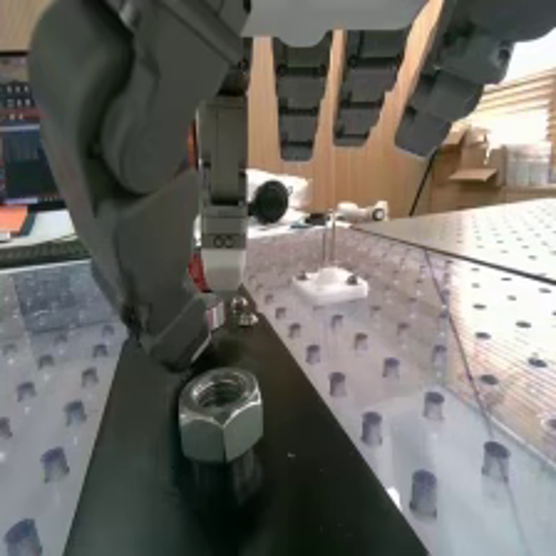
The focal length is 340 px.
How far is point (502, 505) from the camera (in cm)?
8.0
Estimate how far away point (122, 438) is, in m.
0.10
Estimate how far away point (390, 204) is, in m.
3.05
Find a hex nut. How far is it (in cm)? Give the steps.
Position in the image: (224, 435)
Opposite edges: (179, 415), (261, 415)
Apparent size = 261 - 179 = 82 px
Physical size ~ 1.8 cm
Distance = focal length * physical size / apparent size = 340 * 1.8 / 82 = 7.5 cm
